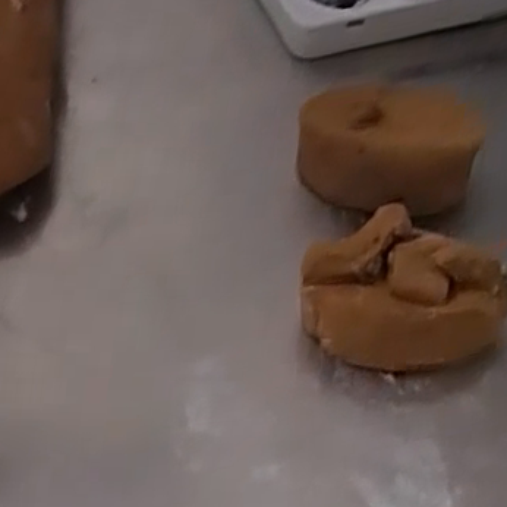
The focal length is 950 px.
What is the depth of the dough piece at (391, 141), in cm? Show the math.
Edges: (296, 150), (479, 150)
Physical size ≈ 7.2 cm
Apparent size = 479 - 296 = 183 px
Depth = focal length · physical size / apparent size = 950 · 7.2 / 183 = 37.4 cm
